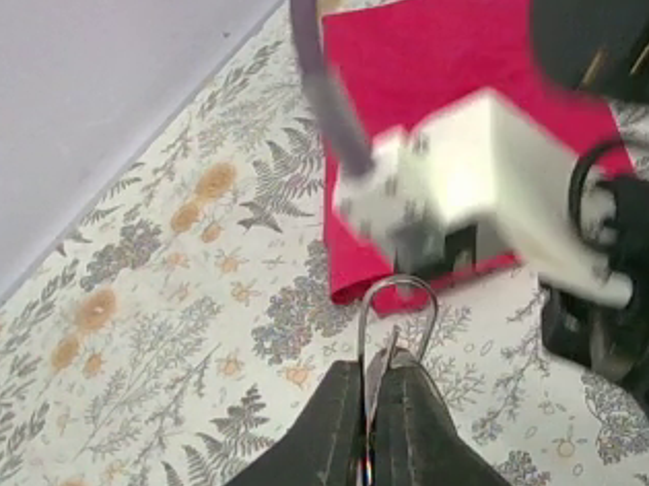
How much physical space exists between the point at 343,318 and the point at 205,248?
0.16 m

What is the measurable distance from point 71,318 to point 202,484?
0.23 m

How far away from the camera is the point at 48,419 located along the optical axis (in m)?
0.62

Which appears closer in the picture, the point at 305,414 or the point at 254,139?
the point at 305,414

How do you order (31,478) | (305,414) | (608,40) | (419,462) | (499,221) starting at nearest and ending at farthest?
1. (419,462)
2. (305,414)
3. (608,40)
4. (499,221)
5. (31,478)

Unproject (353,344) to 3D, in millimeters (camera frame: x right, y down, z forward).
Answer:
(20, 68, 530)

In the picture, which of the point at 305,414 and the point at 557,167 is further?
the point at 557,167

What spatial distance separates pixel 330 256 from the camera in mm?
557

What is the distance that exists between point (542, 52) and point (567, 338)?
0.319 feet

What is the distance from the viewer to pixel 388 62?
0.65 metres

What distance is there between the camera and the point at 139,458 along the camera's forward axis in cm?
56.0

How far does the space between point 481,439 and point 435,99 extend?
0.875ft

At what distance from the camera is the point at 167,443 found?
1.821ft

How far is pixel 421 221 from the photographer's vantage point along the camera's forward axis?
0.708 ft

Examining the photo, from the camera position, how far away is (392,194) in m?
0.22

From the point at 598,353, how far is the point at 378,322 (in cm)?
31.2

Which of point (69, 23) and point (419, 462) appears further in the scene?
point (69, 23)

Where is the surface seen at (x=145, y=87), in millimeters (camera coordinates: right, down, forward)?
(-170, -148, 789)

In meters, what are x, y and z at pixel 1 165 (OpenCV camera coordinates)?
(-0.282, -0.067, 0.728)

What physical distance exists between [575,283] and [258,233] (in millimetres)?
432

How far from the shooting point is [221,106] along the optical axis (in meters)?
0.76

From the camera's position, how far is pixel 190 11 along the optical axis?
2.595 ft

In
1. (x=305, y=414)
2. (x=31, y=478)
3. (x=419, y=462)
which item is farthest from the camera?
(x=31, y=478)
